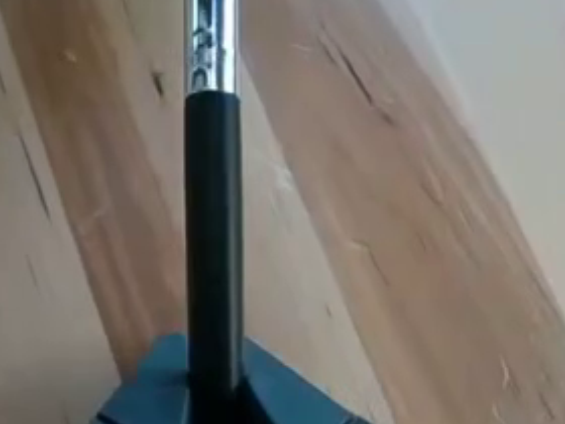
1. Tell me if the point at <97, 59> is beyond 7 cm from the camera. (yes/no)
Yes.
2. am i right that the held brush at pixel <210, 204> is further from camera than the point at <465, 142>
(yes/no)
No.
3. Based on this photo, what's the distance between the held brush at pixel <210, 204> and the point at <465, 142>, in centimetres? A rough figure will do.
6 cm.
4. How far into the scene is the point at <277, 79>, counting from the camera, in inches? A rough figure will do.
5 in.
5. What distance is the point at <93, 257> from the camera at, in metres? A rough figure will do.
0.09 m.
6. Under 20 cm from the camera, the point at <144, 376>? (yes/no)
Yes.
